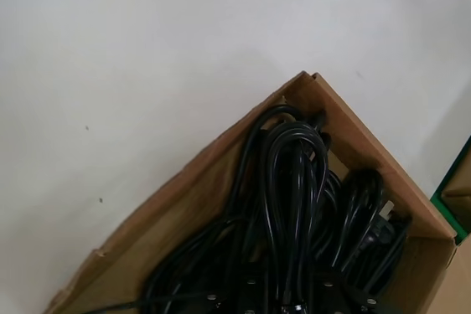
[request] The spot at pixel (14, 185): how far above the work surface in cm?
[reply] 0.0 cm
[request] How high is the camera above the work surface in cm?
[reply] 25.9 cm
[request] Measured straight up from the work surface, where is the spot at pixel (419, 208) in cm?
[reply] 4.5 cm
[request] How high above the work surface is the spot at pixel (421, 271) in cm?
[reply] 3.7 cm
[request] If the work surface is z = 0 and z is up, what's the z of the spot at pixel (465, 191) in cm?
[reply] 3.0 cm
